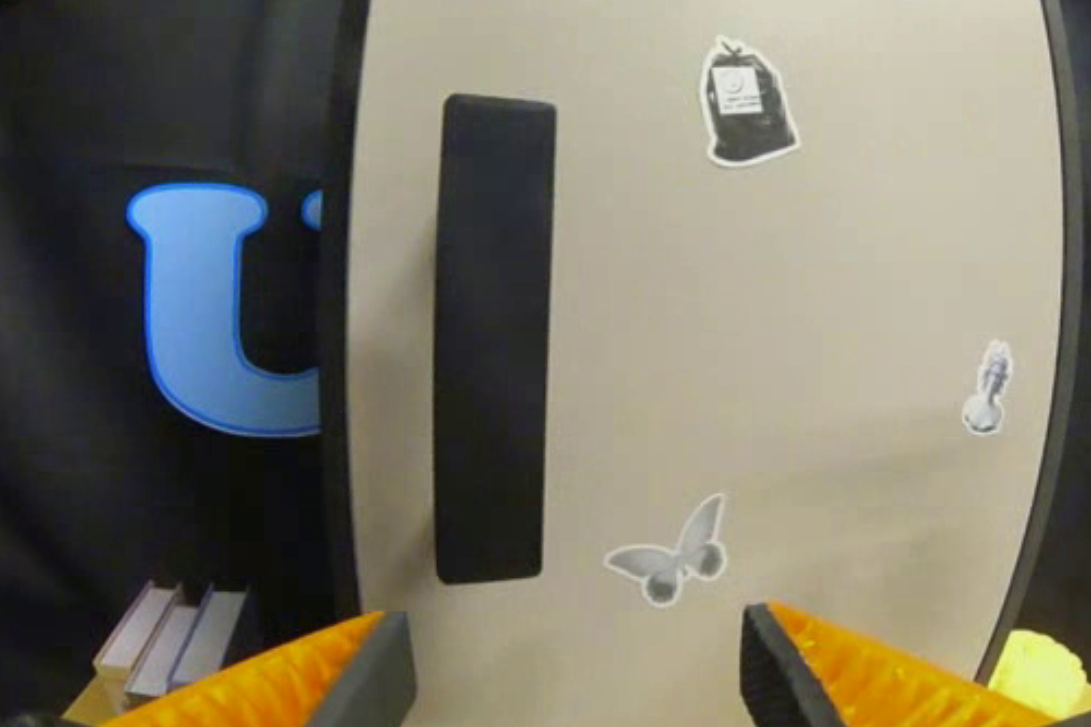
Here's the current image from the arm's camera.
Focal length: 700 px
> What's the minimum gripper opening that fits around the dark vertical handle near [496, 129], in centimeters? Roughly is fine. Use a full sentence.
To grasp the dark vertical handle near [496, 129], the gripper must open about 4 centimeters.
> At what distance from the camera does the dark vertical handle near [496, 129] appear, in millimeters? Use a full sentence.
The dark vertical handle near [496, 129] appears at a camera distance of 252 millimeters.
